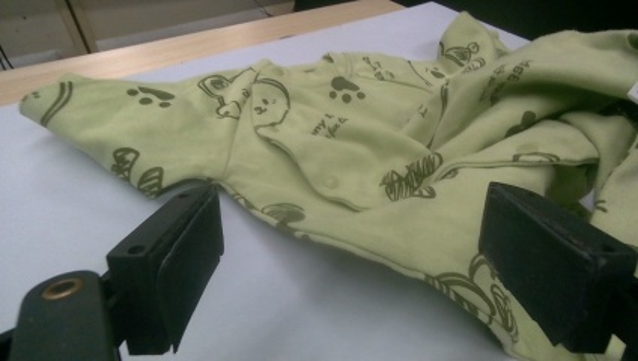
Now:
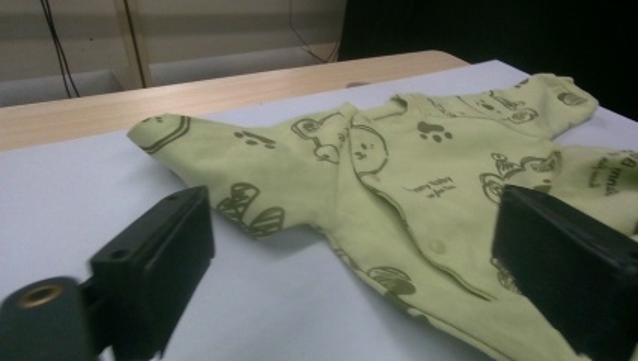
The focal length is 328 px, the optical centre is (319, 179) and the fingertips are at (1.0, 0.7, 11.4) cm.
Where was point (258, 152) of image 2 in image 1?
[148, 114]
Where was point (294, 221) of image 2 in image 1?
[177, 178]
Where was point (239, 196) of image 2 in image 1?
[122, 161]
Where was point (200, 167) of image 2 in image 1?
[81, 138]
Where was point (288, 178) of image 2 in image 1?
[177, 137]
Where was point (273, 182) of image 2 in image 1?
[158, 143]
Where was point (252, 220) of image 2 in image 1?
[136, 182]
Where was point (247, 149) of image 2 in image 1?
[137, 112]
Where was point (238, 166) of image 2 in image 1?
[121, 132]
